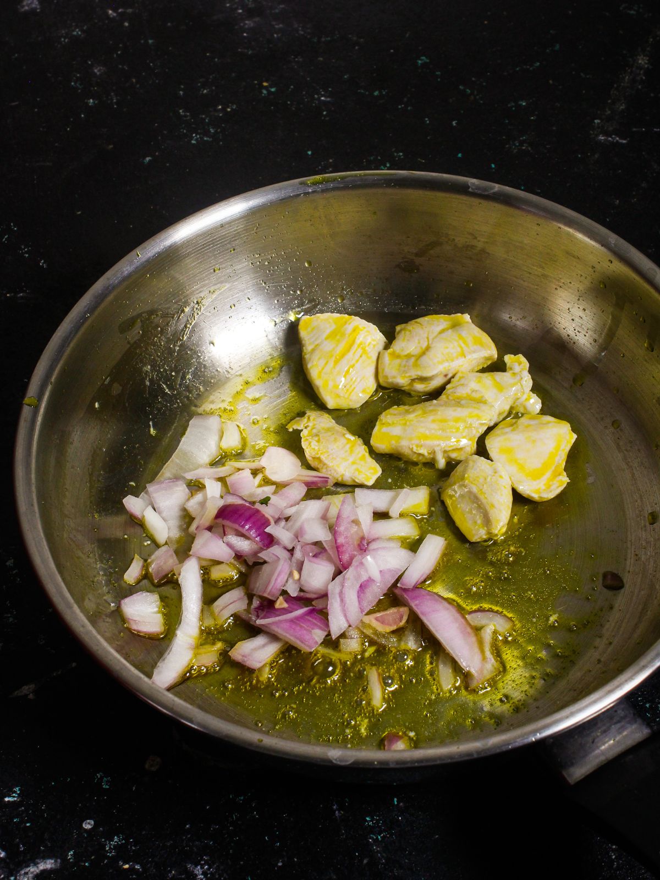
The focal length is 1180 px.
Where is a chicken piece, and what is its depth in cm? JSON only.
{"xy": [434, 353], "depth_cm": 44.9}
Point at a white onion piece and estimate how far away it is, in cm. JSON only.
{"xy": [183, 631], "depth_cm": 39.6}
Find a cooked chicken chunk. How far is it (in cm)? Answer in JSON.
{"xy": [454, 414], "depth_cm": 43.6}
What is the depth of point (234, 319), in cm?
47.6
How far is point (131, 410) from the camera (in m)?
0.451
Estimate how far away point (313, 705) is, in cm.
38.3
